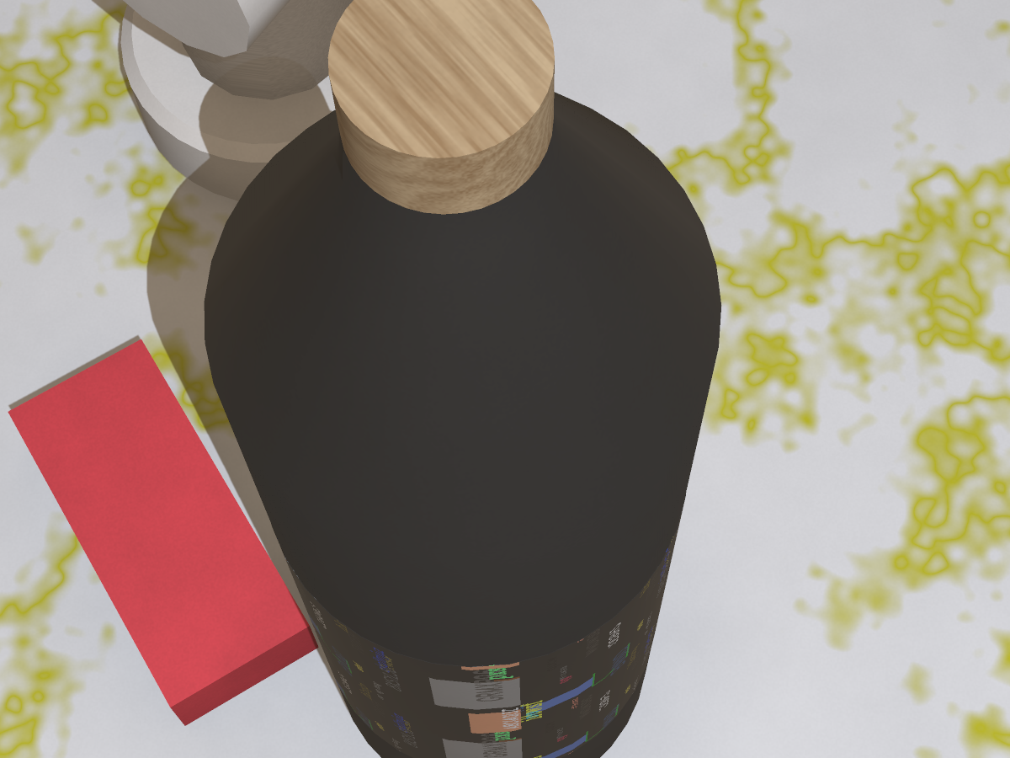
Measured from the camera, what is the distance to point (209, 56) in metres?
0.556

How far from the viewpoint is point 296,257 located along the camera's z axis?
0.956 feet

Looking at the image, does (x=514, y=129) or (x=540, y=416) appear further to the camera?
(x=540, y=416)

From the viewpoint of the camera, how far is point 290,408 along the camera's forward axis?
30.5 cm

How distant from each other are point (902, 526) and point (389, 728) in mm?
172

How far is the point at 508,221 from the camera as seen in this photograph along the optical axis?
0.886 ft

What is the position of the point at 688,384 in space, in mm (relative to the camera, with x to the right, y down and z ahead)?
(30, 1, 316)

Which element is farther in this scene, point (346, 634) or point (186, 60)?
point (186, 60)

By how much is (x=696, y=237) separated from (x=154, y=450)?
0.256 metres

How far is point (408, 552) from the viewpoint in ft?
1.028

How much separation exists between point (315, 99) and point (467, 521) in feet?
0.945

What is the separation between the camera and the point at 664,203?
31.5cm

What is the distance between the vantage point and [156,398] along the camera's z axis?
0.547m

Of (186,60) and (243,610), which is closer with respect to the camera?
(243,610)

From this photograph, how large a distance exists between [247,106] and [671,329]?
0.289m

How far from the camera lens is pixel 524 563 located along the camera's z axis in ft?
1.053

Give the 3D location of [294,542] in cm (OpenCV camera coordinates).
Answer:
(-3.9, 3.0, 35.3)

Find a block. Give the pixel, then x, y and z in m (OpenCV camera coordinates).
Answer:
(163, 532), at (-0.094, 0.042, 0.532)
